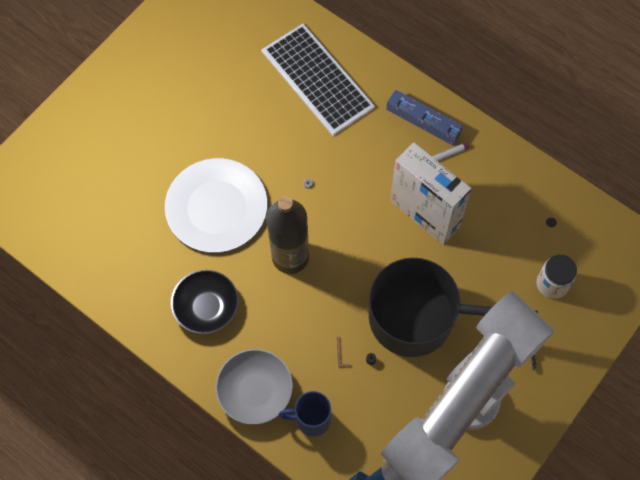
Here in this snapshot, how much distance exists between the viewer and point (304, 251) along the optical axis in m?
2.391

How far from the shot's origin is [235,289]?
7.951 feet

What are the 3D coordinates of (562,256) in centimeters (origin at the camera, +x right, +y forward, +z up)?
(54.1, 237.7, -3.7)

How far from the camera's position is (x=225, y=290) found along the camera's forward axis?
2.449m

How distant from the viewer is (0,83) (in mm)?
3650

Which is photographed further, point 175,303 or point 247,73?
point 247,73

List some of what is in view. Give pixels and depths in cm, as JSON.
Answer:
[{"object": "keyboard", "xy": [318, 79], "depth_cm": 265.0}, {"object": "box", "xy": [424, 117], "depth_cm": 258.1}]

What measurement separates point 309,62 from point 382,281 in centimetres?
61.6

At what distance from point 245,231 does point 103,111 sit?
19.24 inches

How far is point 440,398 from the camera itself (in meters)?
1.896

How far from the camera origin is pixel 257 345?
2414mm

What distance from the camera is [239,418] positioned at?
2.320 m

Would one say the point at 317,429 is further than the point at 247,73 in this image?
No

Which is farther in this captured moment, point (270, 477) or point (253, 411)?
point (270, 477)

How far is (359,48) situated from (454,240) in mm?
568

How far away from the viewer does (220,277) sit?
2445 millimetres

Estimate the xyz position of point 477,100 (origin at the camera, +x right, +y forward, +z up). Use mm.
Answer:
(533, 3609, 472)

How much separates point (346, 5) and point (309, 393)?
1879 mm
